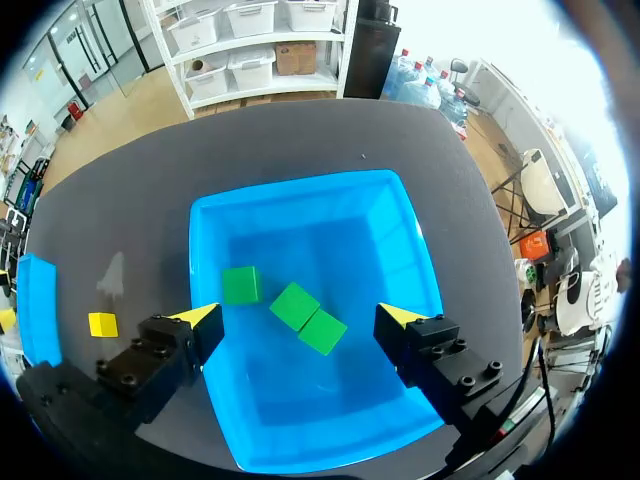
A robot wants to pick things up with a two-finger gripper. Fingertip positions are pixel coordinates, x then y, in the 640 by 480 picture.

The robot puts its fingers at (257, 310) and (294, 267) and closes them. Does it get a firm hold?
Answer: No

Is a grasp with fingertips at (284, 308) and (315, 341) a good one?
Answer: No

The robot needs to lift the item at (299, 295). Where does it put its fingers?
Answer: [[288, 338], [327, 296]]

